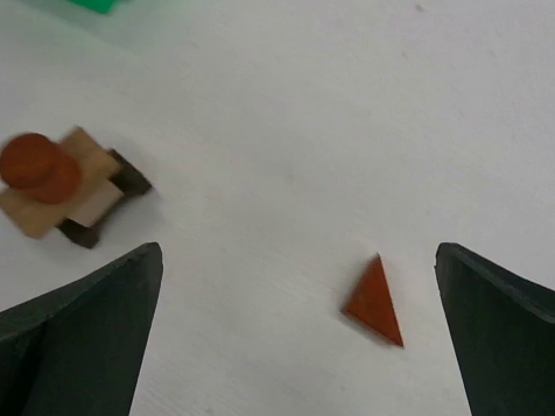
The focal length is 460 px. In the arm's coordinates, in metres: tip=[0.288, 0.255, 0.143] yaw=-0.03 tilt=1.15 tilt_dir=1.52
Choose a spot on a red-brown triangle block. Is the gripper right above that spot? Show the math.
Red-brown triangle block: at (370, 307)
Going straight down, the gripper lands at: (293, 279)
Offset right in the picture: about 0.050 m
Offset up in the picture: about -0.018 m
Picture right, in the arm's axes = (cos(yaw), sin(yaw)) = (cos(-0.03), sin(-0.03)) = (1.000, -0.030)
Picture up, in the arm's axes = (-sin(yaw), cos(yaw)) = (0.030, 1.000)
Move = offset right * picture right + offset up * picture up = 0.050 * (1.000, -0.030) + (-0.018) * (0.030, 1.000) = (0.049, -0.019) m
Goal = tip + move = (0.288, 0.255) + (0.049, -0.019) = (0.337, 0.236) m
Length of the move = sqrt(0.049^2 + (-0.019)^2) = 0.053 m
Lined up (within 0.02 m)? 0.053 >= 0.02, so no
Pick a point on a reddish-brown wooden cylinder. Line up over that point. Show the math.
Reddish-brown wooden cylinder: at (33, 164)
Going straight down, the gripper lands at: (293, 279)
Offset right in the picture: about -0.131 m
Offset up in the picture: about 0.049 m
Picture right, in the arm's axes = (cos(yaw), sin(yaw)) = (cos(-0.03), sin(-0.03)) = (1.000, -0.030)
Picture up, in the arm's axes = (-sin(yaw), cos(yaw)) = (0.030, 1.000)
Move = offset right * picture right + offset up * picture up = -0.131 * (1.000, -0.030) + 0.049 * (0.030, 1.000) = (-0.130, 0.053) m
Goal = tip + move = (0.288, 0.255) + (-0.130, 0.053) = (0.158, 0.308) m
Length of the move = sqrt((-0.130)^2 + 0.053^2) = 0.140 m
Lined up before the move (within 0.02 m)? 0.140 >= 0.02, so no
